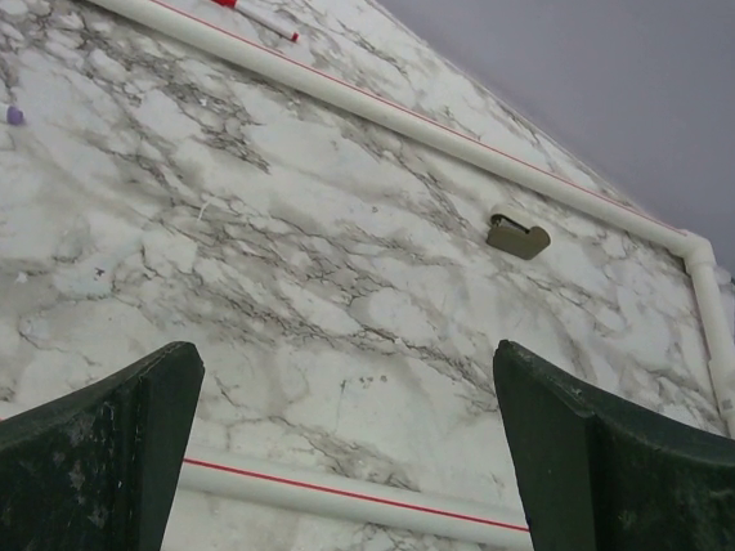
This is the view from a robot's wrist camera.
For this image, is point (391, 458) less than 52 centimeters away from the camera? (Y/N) Y
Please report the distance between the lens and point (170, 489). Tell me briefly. Roughly 12.5 centimeters from the viewpoint.
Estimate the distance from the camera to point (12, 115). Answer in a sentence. The camera is 37.3 centimeters from point (12, 115).
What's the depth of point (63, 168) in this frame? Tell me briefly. 37.7 centimeters or so.
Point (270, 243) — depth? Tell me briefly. About 41.9 centimeters from the camera.
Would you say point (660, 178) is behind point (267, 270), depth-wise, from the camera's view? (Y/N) Y
